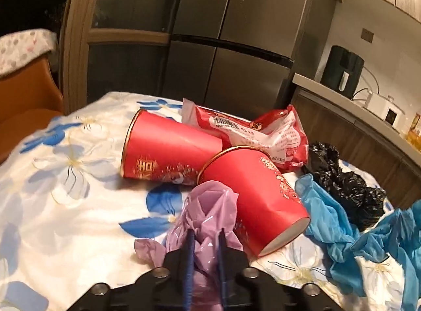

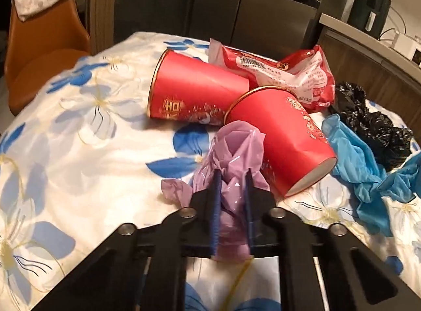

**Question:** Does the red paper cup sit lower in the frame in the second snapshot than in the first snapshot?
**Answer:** No

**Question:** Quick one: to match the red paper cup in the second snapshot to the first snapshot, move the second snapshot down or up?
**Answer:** Down

